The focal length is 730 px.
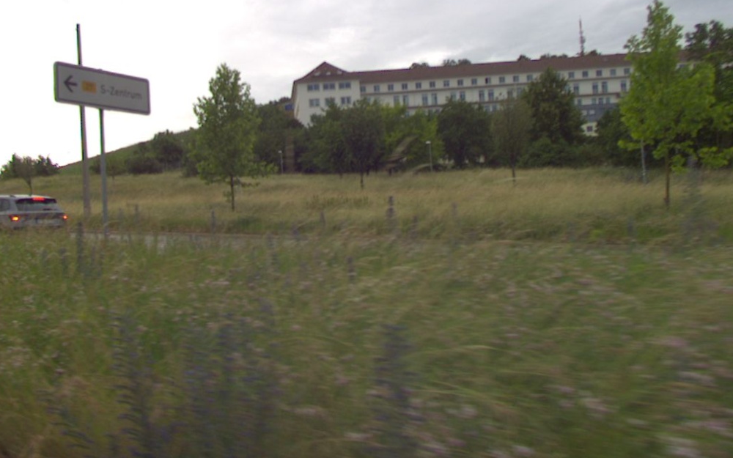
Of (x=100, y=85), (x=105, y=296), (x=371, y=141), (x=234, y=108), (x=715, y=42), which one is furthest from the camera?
(x=715, y=42)

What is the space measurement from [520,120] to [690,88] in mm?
24227

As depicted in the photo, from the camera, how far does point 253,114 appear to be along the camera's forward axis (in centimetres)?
3845

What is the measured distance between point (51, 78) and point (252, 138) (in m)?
26.8

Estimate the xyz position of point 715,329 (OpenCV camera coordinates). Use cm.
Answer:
(160, 45, 361)

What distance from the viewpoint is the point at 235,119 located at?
1460 inches

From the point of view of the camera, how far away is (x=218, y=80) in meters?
37.5

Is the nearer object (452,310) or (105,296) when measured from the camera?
(452,310)

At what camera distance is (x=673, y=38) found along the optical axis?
2480cm

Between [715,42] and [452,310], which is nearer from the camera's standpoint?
[452,310]

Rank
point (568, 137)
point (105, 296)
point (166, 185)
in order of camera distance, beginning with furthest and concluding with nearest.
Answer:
point (568, 137)
point (166, 185)
point (105, 296)

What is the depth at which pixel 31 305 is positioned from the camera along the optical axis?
7129 millimetres

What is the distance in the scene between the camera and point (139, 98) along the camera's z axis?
463 inches

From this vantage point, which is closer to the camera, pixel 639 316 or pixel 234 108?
pixel 639 316

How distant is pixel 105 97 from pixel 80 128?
29.4 meters

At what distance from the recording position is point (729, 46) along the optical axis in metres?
58.0

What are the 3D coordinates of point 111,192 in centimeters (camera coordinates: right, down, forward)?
(-2499, -345, 6902)

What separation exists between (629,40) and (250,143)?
20.4 metres

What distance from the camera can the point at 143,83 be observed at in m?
11.8

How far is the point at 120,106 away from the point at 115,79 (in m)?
0.43

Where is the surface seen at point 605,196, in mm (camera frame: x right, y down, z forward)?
(9257, -1248, 29876)

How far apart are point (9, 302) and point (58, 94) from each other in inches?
173

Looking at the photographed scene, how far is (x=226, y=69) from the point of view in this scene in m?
37.4
